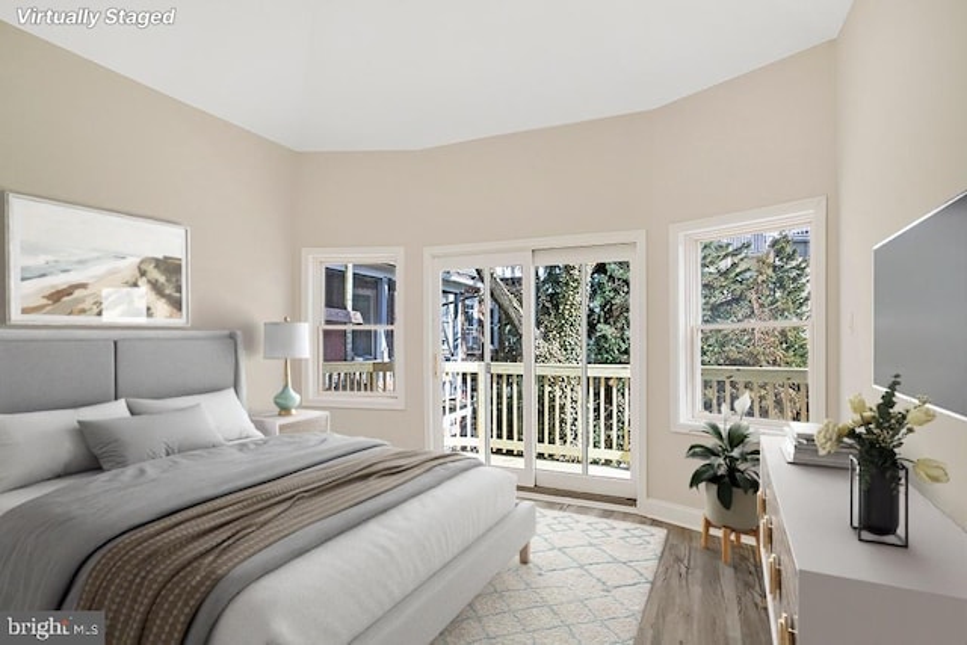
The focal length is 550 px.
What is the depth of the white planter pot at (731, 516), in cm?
304.7
